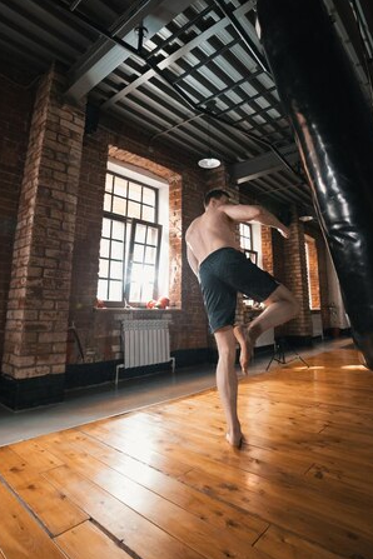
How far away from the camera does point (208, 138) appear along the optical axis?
16.9 ft

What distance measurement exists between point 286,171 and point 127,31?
173 inches

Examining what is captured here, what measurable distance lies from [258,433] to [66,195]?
117 inches

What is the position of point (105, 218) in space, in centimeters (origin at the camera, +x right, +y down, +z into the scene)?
(-119, -96, 470)

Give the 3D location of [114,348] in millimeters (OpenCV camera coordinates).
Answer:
(-915, 852, 4281)

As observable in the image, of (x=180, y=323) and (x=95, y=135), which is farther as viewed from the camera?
(x=180, y=323)

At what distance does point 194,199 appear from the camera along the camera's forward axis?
5.66m

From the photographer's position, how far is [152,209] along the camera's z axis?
548 centimetres

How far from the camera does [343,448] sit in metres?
1.92

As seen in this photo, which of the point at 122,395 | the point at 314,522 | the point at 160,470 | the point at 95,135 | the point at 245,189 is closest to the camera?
the point at 314,522

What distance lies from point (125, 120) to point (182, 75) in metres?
1.30

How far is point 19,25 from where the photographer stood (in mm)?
3112

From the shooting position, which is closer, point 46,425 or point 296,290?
point 46,425

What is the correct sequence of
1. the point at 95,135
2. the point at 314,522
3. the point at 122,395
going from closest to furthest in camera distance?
the point at 314,522 → the point at 122,395 → the point at 95,135

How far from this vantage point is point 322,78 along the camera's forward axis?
840mm

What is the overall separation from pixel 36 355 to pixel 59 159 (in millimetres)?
2075

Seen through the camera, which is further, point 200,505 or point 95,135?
point 95,135

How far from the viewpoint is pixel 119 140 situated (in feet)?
14.9

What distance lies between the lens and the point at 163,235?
547cm

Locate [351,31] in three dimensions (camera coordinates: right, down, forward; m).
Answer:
(1.79, -2.70, 2.97)

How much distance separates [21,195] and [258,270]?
2957mm

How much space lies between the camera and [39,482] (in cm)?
172

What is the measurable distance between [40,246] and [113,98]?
2.29m
